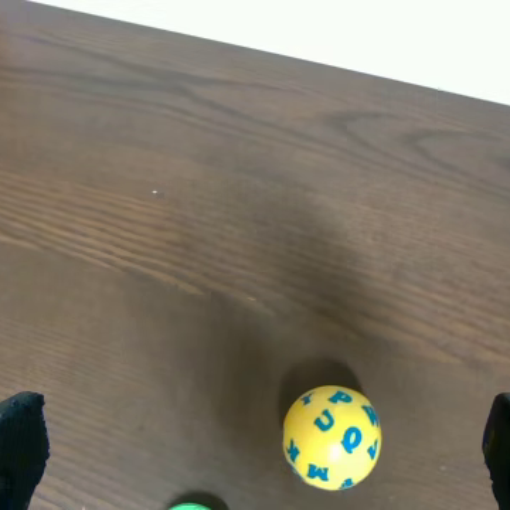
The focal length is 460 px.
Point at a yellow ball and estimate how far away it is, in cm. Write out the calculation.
Position in the image: (333, 432)
Edge pixels: (284, 437), (380, 437)
Size in pixels = 380 − 284 = 96 px
True size ≈ 6.1 cm
Distance from the camera = focal length × true size ÷ size in pixels = 460 × 6.1 ÷ 96 = 29.2 cm
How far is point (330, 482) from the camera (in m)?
0.282
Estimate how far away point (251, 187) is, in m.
0.463
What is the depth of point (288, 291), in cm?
40.4
